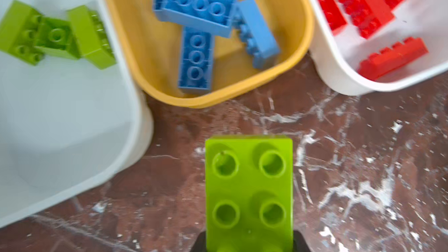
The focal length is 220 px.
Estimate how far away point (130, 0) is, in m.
0.240
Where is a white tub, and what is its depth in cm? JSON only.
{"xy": [38, 130], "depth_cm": 22.6}
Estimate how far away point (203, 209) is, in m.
0.235
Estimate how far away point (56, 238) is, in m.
0.215
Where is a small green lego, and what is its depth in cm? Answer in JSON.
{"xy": [13, 35], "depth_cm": 20.9}
